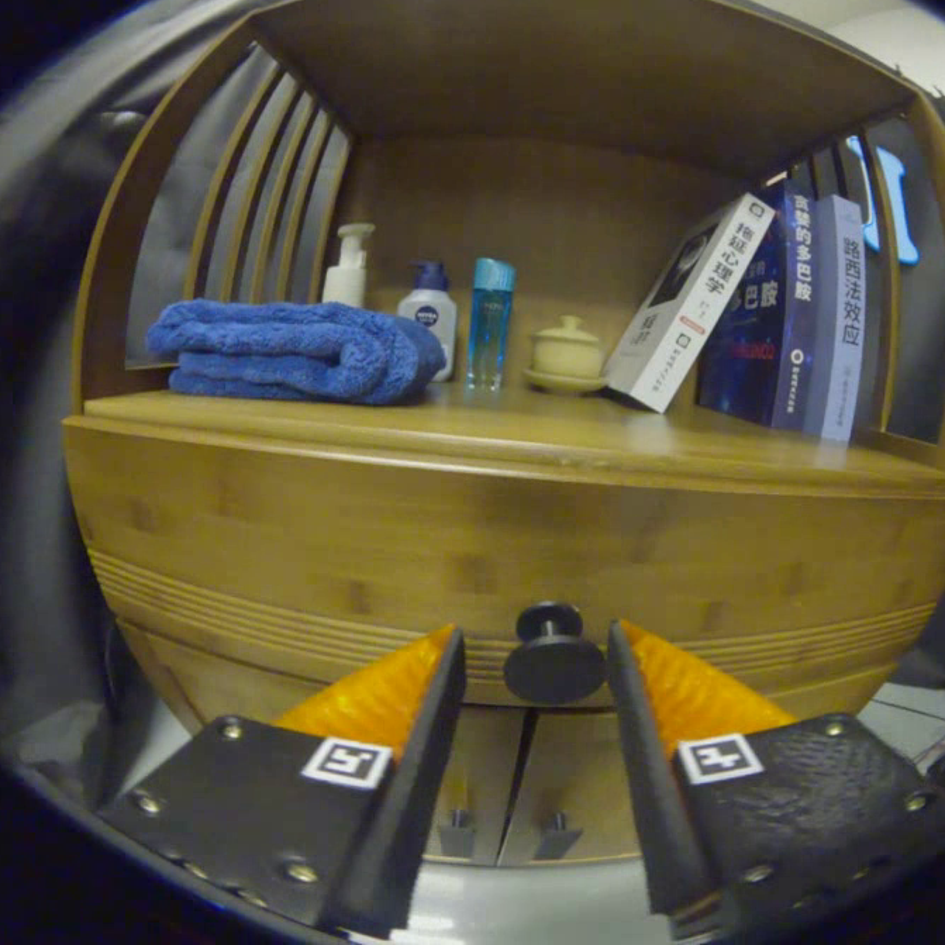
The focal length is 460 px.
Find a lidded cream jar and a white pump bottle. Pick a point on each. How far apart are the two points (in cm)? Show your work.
Lidded cream jar: at (566, 352), depth ≈ 41.2 cm
White pump bottle: at (351, 266), depth ≈ 41.2 cm
Offset in the image plane ≈ 24.8 cm
Depth offset = 41.2 − 41.2 = 0.0 cm
Straight-line distance = √(offset in the image plane² + depth offset²) = √(24.8² + 0.0²) = 24.8 cm
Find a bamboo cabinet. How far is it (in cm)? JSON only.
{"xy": [531, 521], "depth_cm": 17.3}
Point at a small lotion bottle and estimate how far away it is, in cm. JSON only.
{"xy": [430, 310], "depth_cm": 43.2}
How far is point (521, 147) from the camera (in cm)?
45.1
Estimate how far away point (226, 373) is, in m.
0.22
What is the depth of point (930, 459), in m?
0.23
